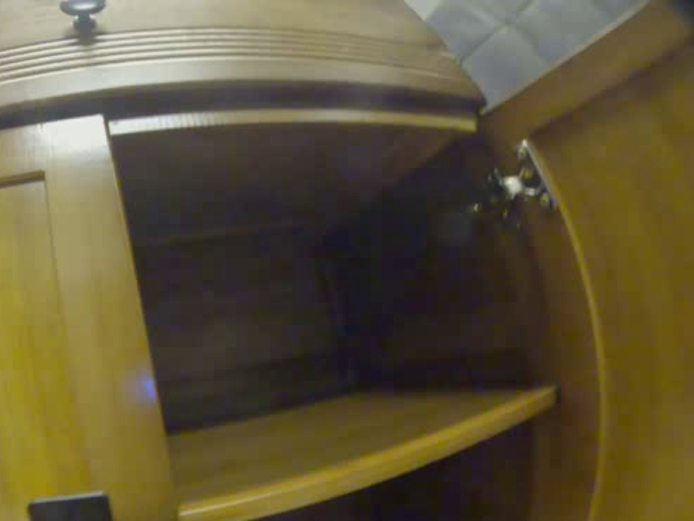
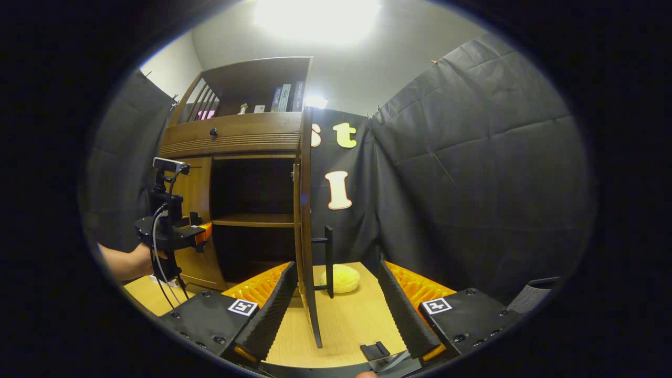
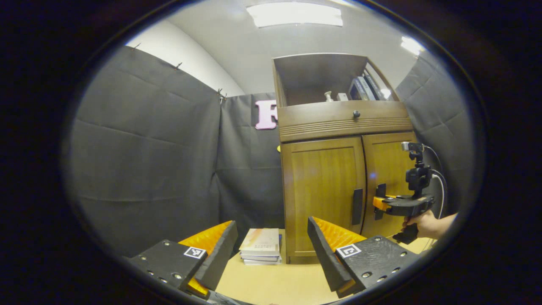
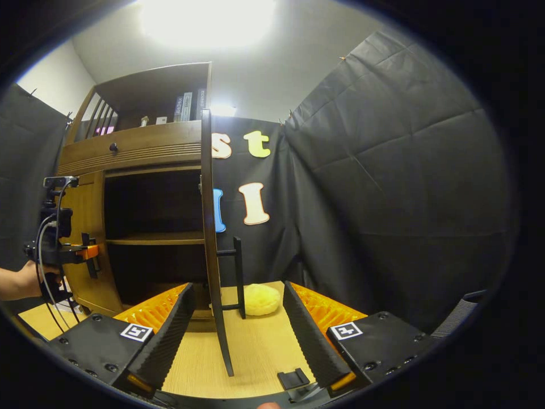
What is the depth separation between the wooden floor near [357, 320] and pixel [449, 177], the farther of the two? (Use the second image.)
7.6 inches
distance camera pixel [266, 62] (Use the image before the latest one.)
78.8 inches
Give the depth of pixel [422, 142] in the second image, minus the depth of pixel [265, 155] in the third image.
-14.1 inches
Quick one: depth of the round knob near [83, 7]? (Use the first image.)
8.1 inches
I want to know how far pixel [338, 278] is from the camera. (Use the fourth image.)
32.2 inches
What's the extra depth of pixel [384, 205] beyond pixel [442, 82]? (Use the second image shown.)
19.7 inches
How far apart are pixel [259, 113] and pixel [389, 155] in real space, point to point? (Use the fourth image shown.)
53.8 inches
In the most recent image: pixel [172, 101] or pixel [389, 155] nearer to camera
pixel [389, 155]
